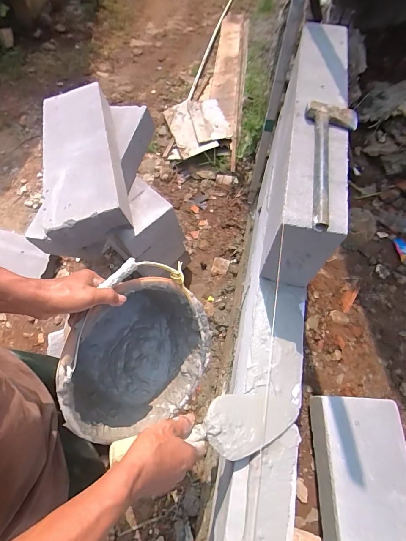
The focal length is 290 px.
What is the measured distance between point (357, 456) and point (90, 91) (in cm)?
131.2

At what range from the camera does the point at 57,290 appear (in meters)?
0.377

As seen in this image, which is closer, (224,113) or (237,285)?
(237,285)

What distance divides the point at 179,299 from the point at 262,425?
0.249m

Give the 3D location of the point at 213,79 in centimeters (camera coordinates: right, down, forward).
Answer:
(7.7, -136.9, 210.2)

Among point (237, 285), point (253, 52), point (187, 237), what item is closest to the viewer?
point (237, 285)

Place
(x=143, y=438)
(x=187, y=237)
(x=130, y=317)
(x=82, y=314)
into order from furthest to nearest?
1. (x=187, y=237)
2. (x=130, y=317)
3. (x=82, y=314)
4. (x=143, y=438)

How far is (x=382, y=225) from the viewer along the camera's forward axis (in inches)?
45.57

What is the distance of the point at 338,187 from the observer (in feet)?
1.566

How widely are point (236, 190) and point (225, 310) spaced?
64.5 cm

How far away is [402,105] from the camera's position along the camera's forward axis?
46.46 inches

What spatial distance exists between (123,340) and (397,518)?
0.736 meters

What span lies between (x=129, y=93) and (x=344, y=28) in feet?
6.370

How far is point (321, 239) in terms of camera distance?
0.457m

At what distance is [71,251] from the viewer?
2.804 ft

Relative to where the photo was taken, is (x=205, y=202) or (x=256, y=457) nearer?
(x=256, y=457)

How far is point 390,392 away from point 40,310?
3.145ft

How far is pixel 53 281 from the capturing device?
15.07 inches

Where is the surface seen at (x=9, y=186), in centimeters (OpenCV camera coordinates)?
(-113.7, -49.4, 173.1)

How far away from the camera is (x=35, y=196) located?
5.262ft

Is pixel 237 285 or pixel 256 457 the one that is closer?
pixel 256 457

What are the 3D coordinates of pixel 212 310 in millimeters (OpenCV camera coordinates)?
(39, 162, 1206)

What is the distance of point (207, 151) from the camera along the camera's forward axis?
1534mm
